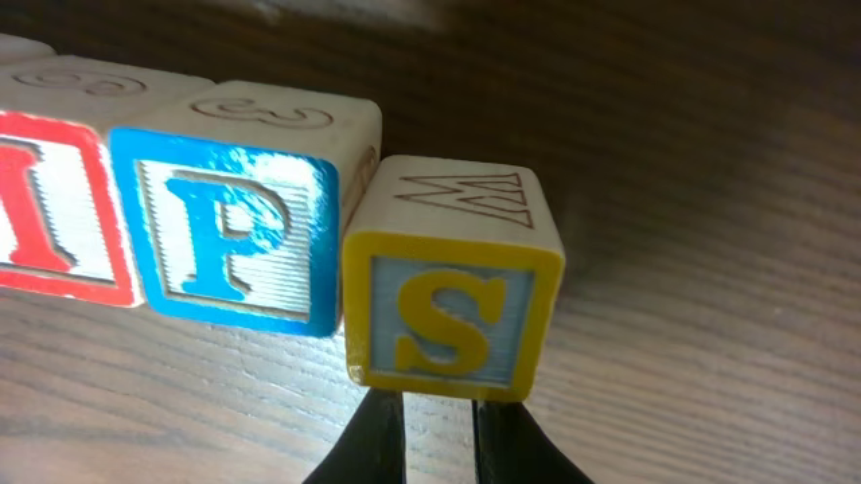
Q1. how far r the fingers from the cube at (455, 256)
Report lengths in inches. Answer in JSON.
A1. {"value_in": 2.0}

